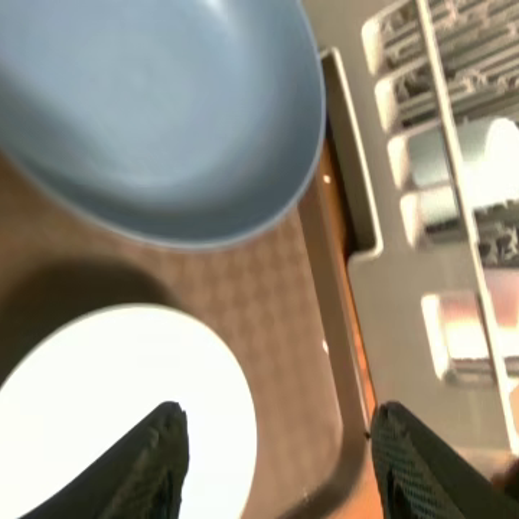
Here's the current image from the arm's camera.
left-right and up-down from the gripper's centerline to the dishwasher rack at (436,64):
0.10 m to the right and 0.05 m up
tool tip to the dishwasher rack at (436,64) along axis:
0.24 m
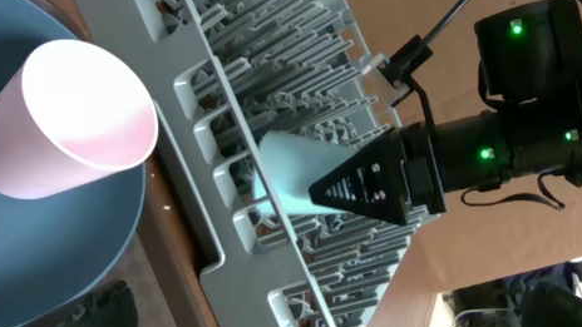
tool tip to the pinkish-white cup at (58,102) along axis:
0.16 m
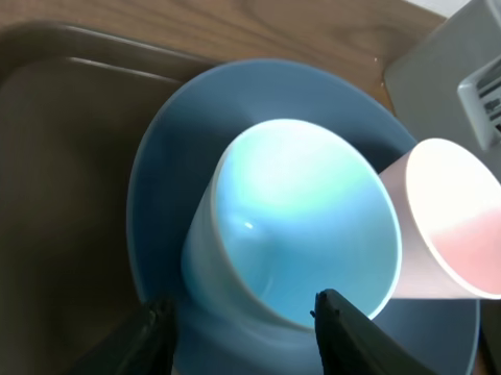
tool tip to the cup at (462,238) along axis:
0.07 m
